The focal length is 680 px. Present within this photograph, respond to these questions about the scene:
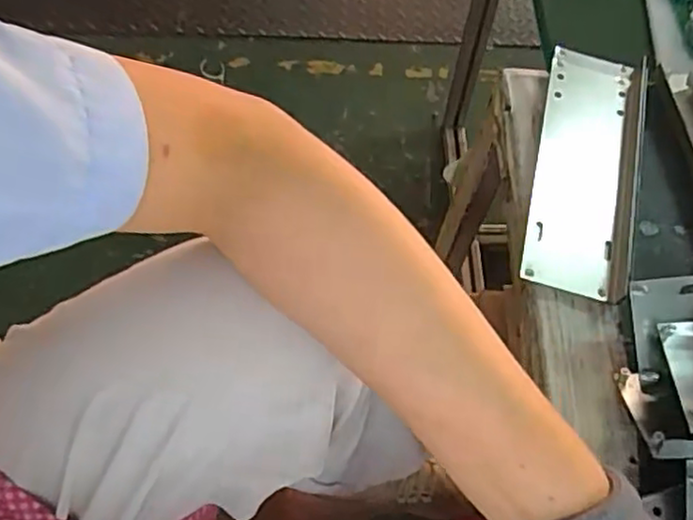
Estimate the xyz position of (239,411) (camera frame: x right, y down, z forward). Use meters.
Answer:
(-0.051, 0.073, 0.329)

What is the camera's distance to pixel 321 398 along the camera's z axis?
0.325m

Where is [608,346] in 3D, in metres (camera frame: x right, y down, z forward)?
(0.160, 0.053, 0.408)

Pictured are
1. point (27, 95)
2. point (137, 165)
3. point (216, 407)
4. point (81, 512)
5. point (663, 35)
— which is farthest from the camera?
point (663, 35)

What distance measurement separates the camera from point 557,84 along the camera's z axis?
48.3 centimetres

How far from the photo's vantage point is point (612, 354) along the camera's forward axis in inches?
15.99

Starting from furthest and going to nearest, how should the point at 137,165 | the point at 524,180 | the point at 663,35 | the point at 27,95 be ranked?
1. the point at 663,35
2. the point at 524,180
3. the point at 137,165
4. the point at 27,95

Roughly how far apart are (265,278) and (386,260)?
0.056 metres

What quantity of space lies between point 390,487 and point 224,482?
0.311 m

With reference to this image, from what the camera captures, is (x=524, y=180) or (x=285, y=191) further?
(x=524, y=180)

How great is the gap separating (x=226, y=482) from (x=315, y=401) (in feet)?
0.290

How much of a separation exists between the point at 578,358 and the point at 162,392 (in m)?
0.241

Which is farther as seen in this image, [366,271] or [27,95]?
[366,271]

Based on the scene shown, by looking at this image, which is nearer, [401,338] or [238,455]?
[401,338]

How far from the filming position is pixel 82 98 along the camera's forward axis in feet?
0.782

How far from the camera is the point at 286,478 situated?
36.4 cm

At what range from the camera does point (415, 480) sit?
0.665 metres

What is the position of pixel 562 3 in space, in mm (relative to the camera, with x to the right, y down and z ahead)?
(228, -269, 705)

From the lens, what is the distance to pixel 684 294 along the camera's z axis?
379 millimetres

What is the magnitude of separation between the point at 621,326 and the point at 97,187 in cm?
31.8

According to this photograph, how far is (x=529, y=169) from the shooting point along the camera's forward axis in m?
0.460

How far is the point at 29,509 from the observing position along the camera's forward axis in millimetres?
368

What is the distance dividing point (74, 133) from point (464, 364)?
162 mm
